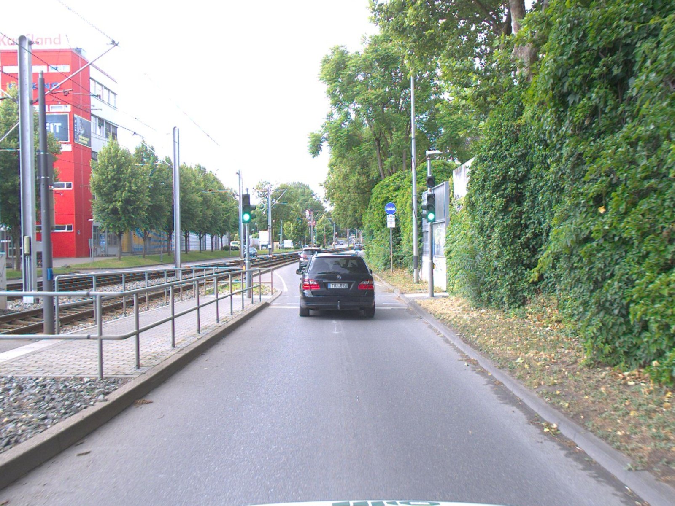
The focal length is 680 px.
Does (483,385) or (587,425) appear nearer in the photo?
(587,425)

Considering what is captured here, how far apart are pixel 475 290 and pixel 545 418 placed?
353 inches

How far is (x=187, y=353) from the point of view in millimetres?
9444

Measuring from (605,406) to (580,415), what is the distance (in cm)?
26

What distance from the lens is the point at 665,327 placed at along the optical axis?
5930mm

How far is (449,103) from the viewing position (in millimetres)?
18127

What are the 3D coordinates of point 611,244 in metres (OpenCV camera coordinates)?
(2.89, -0.08, 7.11)

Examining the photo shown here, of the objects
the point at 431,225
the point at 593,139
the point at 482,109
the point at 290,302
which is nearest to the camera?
the point at 593,139

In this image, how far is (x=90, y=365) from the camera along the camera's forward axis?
839 centimetres

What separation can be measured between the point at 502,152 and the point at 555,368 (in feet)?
20.9

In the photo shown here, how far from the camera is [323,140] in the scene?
4836cm

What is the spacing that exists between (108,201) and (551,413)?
226 feet

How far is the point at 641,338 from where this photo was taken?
7.01 m

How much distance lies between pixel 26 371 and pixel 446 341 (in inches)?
272

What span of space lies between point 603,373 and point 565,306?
3862 millimetres

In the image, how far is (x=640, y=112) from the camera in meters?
6.64

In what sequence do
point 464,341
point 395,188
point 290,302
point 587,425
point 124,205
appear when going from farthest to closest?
point 124,205 → point 395,188 → point 290,302 → point 464,341 → point 587,425

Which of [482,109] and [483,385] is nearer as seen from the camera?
[483,385]

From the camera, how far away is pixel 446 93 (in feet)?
57.5

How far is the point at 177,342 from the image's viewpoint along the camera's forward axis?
10361mm

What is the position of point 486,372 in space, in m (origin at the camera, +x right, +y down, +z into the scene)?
(1.95, 1.48, 8.88)

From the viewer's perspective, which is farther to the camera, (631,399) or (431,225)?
(431,225)

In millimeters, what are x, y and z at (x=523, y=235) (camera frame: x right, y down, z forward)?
(3597, -315, 13127)
